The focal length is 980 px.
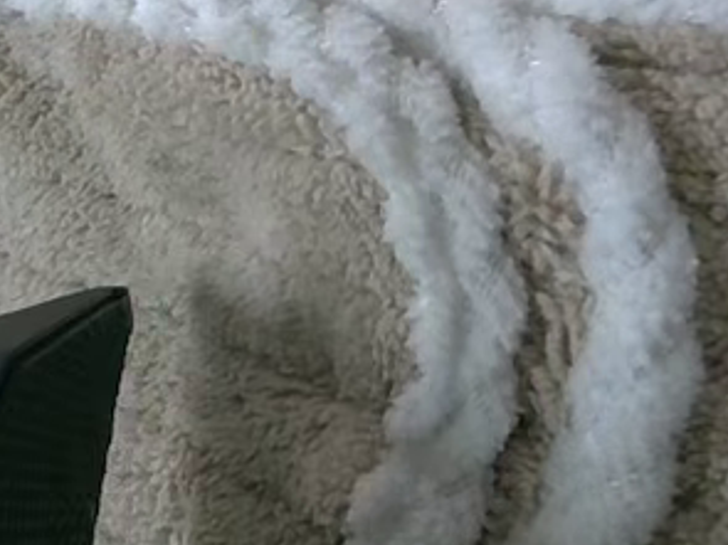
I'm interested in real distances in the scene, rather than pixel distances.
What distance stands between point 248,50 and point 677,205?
1.68 inches

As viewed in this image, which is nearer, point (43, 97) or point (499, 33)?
point (499, 33)

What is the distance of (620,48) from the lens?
7.5cm

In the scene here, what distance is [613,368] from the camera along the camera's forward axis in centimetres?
7.5

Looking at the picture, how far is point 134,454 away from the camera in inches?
4.07

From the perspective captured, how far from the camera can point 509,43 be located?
78mm

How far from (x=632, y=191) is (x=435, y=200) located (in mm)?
16

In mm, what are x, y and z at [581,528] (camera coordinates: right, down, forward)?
(16, 19, 74)

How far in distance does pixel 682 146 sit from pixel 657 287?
0.011m

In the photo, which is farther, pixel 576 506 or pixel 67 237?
pixel 67 237

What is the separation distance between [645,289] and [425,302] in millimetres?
19

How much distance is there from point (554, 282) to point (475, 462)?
0.62 inches

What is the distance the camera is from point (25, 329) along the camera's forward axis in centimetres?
8.3

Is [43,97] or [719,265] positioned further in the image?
[43,97]

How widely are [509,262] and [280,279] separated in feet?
0.078

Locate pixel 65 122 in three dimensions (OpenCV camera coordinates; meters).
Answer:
(-0.034, -0.017, 0.110)

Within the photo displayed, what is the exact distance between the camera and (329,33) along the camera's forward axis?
0.279ft

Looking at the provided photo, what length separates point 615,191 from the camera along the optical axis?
0.248 ft

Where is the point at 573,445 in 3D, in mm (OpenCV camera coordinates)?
(16, 13, 75)

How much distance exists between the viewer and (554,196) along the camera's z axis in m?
0.079

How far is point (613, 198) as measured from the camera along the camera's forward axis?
0.248 feet
